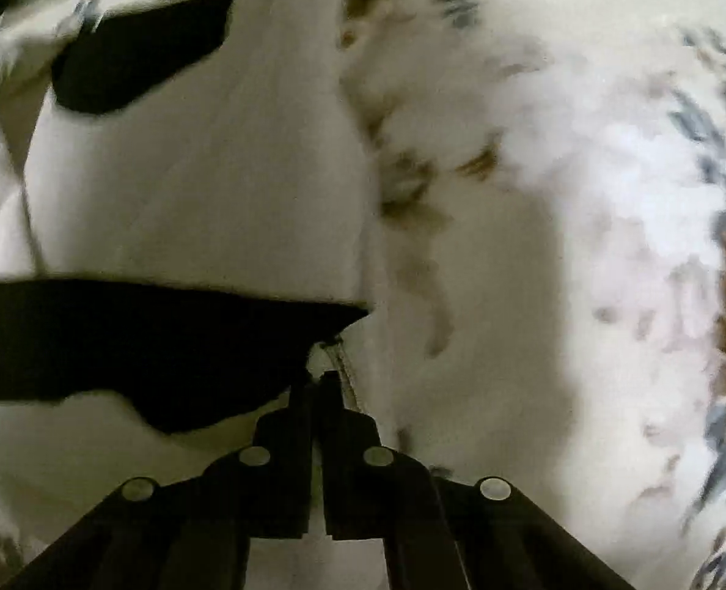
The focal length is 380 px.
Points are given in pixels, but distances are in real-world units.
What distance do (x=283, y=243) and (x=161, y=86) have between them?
81 millimetres

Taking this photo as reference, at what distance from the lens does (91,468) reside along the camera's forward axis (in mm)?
98

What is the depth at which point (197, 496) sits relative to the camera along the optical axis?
0.060m

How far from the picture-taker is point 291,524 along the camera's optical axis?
6.2cm

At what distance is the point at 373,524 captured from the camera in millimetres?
65

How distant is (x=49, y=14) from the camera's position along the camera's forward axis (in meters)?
0.114

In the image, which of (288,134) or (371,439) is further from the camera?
(288,134)

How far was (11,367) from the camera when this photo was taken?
3.77 inches

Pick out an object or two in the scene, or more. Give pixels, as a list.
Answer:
- floral blanket [561,236]

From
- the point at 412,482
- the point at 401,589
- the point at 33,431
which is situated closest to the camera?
the point at 401,589

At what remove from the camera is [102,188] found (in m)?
0.107

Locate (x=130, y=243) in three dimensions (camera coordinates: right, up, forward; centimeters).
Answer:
(-7.6, 1.7, 10.7)

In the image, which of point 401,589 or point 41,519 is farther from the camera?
point 41,519

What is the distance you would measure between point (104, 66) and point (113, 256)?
89 millimetres

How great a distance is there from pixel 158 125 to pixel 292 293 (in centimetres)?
7.8

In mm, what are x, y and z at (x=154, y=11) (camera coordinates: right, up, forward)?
(-88, 128, 114)

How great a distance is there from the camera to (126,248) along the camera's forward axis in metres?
0.107
